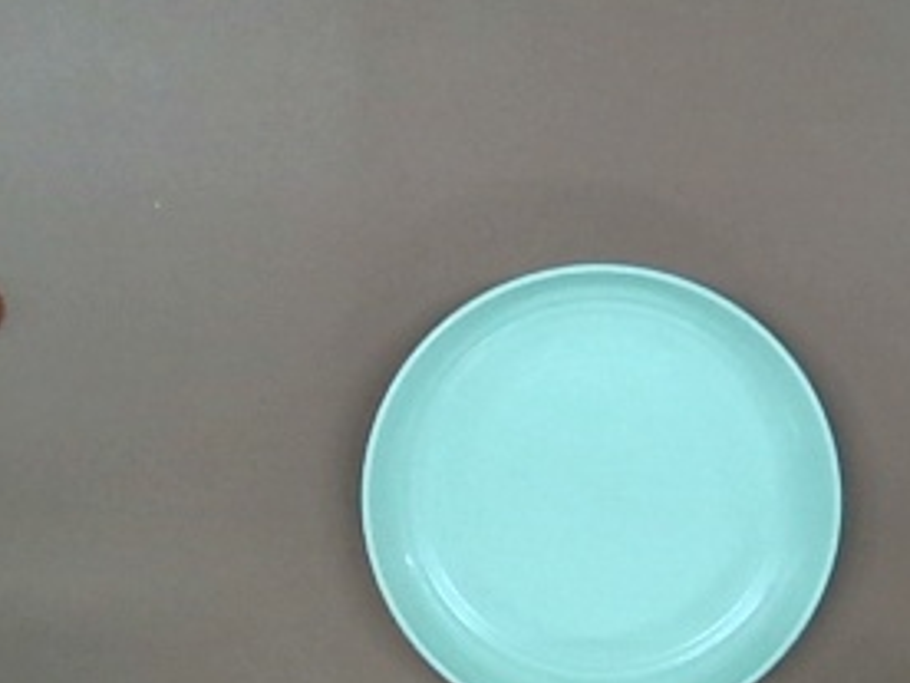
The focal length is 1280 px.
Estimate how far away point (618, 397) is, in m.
0.540
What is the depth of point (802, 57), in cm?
52.9
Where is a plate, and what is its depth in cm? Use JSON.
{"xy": [598, 476], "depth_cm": 54.5}
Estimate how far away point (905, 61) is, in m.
0.528
